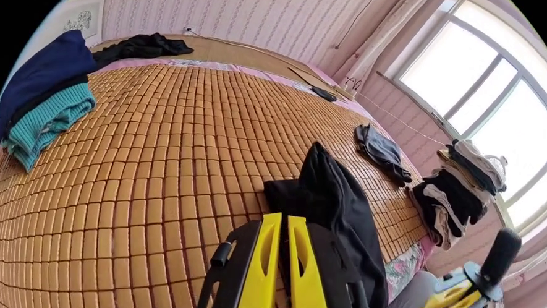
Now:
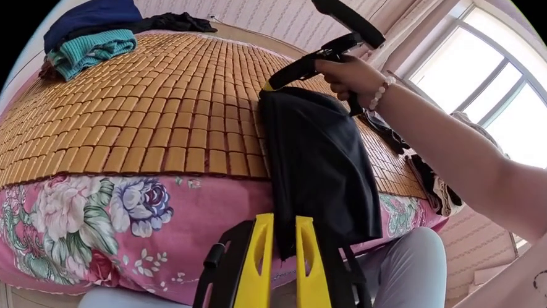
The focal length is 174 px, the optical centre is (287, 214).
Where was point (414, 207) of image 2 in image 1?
[415, 255]
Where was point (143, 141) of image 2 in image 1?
out of view
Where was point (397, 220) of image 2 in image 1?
[400, 284]
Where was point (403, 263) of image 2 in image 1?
out of view
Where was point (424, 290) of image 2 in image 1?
out of view
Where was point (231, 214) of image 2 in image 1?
out of view
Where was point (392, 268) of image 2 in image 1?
out of view
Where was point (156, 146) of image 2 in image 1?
out of view
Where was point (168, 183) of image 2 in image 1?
out of view
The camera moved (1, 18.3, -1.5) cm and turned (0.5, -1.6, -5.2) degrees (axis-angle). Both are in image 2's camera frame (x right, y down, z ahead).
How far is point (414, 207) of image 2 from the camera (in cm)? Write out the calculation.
In image 1: (415, 255)
Lens distortion: too large to triangulate
Depth by eye ~ 43.4 cm
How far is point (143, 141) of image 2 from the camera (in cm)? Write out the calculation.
In image 1: out of view, so can't triangulate
Depth by eye ~ 15.6 cm
